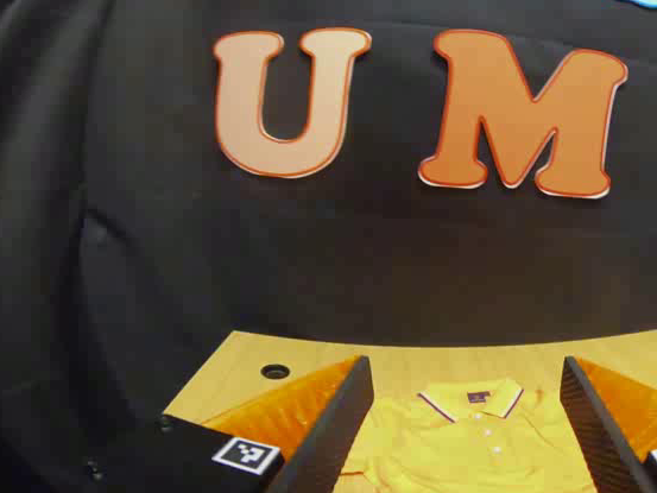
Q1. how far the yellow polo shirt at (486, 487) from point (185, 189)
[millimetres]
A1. approx. 762 millimetres

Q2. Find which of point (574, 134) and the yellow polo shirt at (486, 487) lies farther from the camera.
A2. point (574, 134)

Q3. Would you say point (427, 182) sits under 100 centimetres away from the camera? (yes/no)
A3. yes

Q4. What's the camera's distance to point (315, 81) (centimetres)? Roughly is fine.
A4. approx. 61 centimetres

